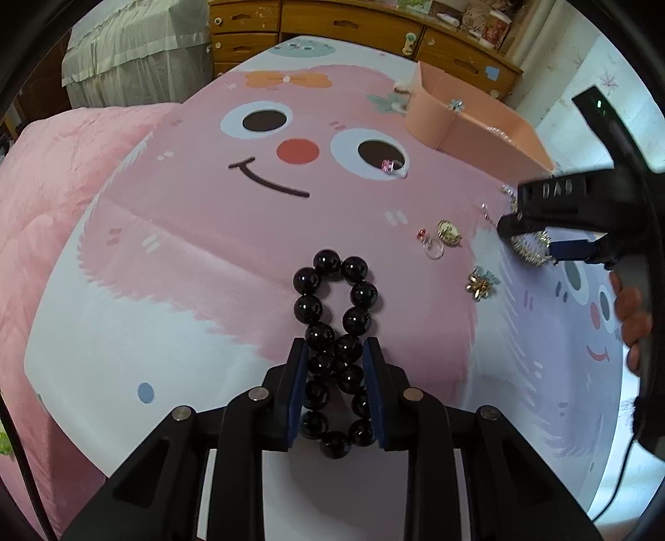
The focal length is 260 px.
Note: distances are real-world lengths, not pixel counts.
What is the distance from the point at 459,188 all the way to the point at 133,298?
10.53 inches

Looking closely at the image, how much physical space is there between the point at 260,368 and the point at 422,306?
10.1cm

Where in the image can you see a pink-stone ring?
(393, 167)

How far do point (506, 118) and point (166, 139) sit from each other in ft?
1.36

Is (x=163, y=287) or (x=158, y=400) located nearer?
(x=158, y=400)

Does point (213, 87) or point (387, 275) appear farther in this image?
point (213, 87)

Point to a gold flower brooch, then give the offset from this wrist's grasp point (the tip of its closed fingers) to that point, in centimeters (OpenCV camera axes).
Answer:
[482,283], offset (10.9, -3.4, 3.0)

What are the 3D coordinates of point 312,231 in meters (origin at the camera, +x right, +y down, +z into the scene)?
(-0.011, -0.032, 0.160)

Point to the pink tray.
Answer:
[440, 116]

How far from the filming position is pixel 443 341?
145 mm

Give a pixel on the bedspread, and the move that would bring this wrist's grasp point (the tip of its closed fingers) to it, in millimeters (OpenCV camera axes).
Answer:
[199,266], offset (-80, -44, 12)

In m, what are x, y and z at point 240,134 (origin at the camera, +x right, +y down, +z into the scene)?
(-0.080, -0.130, 0.188)

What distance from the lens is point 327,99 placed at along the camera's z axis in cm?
22.4

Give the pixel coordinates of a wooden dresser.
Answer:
(353, 25)

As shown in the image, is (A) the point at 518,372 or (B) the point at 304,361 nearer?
(B) the point at 304,361

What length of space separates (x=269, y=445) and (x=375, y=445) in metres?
0.08

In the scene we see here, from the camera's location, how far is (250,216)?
15.9cm

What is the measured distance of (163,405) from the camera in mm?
111

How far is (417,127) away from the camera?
0.20m

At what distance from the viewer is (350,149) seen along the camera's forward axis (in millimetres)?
194

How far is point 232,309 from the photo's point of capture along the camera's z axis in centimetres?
13.6

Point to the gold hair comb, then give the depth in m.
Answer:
[533,249], 0.169 m

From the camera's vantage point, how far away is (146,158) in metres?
0.17
